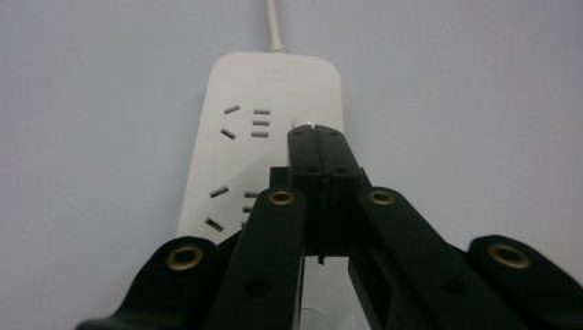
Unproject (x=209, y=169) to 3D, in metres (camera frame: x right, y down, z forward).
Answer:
(-0.036, 0.002, 0.130)

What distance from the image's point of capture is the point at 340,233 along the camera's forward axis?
86 mm

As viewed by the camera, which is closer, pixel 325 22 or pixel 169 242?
pixel 169 242

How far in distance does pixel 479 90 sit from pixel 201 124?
0.182 meters

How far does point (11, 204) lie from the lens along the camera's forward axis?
147mm

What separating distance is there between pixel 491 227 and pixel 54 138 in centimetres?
24.2

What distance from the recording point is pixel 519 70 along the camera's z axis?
0.210 meters

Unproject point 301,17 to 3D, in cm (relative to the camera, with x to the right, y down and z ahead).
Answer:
(0.8, -11.3, 22.6)

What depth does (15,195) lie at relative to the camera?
0.149m

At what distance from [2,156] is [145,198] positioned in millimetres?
85

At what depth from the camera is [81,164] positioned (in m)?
0.158

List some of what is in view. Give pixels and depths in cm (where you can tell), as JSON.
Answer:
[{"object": "power strip", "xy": [241, 138], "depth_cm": 13.7}, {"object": "small round button", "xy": [303, 120]}]

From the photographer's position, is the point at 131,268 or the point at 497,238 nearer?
the point at 497,238

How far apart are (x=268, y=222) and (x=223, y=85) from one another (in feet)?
0.335

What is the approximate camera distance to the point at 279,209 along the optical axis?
7.3 cm

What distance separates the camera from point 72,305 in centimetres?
12.7

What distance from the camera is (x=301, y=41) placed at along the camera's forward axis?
213 millimetres

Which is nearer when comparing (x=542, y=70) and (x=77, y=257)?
(x=77, y=257)
